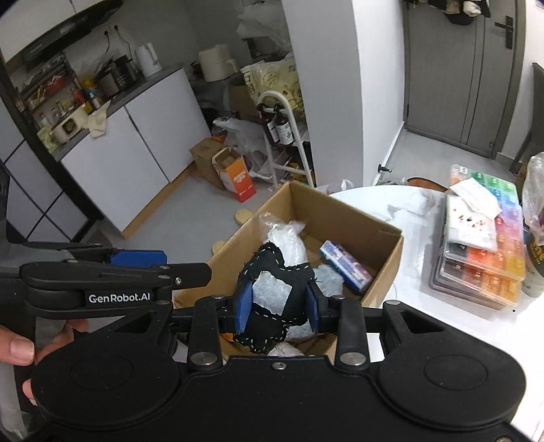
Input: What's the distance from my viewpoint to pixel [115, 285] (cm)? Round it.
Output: Approximately 10 centimeters
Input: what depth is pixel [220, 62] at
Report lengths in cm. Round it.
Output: Approximately 146 centimeters
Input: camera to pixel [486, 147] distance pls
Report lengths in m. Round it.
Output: Approximately 1.28 meters
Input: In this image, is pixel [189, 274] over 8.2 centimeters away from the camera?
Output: Yes
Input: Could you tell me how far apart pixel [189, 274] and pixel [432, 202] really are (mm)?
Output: Approximately 389 millimeters
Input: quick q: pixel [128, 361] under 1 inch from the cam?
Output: No
